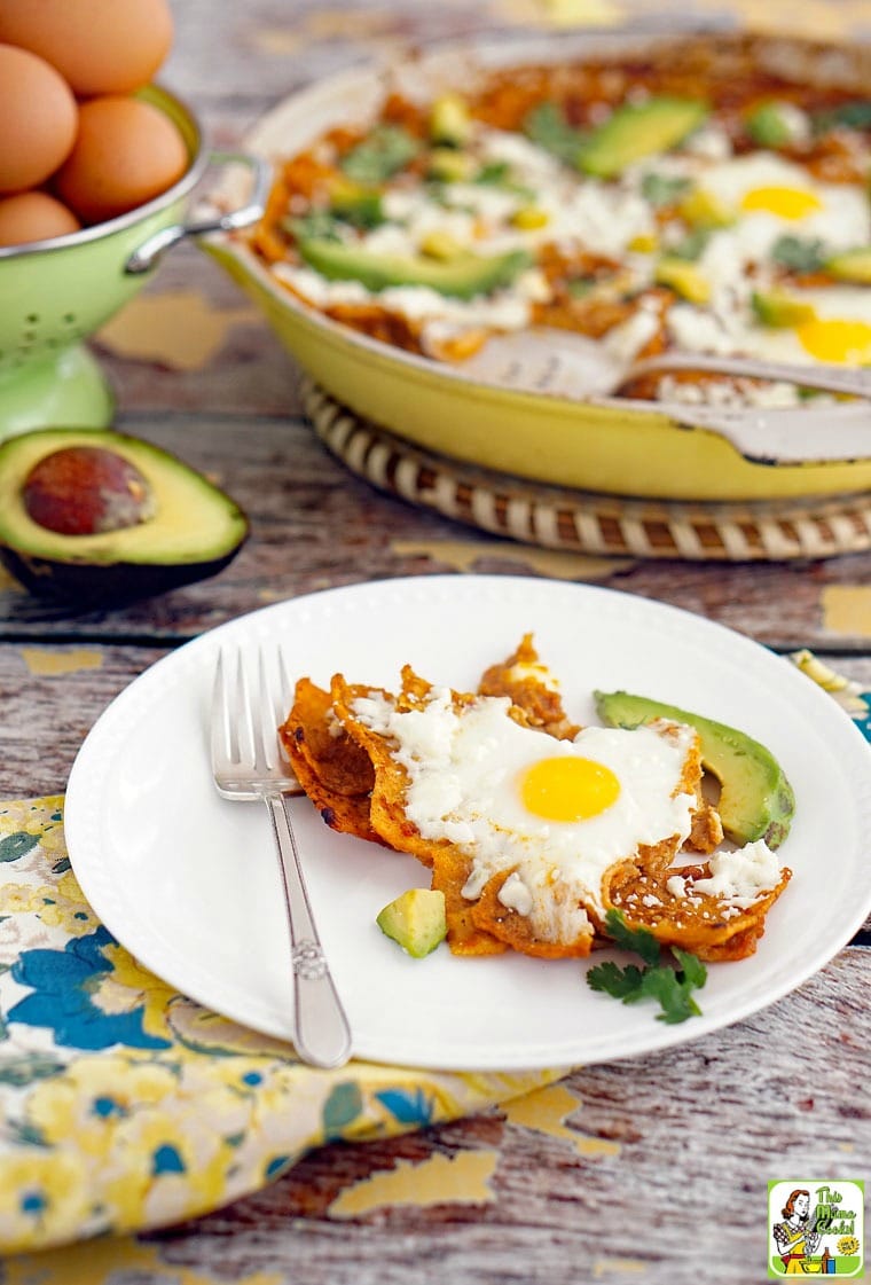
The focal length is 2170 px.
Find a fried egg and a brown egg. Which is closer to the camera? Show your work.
Fried egg: at (535, 794), depth ≈ 62.6 cm
Brown egg: at (119, 158), depth ≈ 78.4 cm
Depths: 62.6 < 78.4
Closer: fried egg
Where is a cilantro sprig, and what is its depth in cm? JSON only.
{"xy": [650, 974], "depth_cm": 58.3}
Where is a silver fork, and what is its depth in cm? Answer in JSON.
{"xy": [274, 784], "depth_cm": 65.3}
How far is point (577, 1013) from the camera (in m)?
0.58
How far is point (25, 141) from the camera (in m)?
0.76
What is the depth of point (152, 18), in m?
0.79
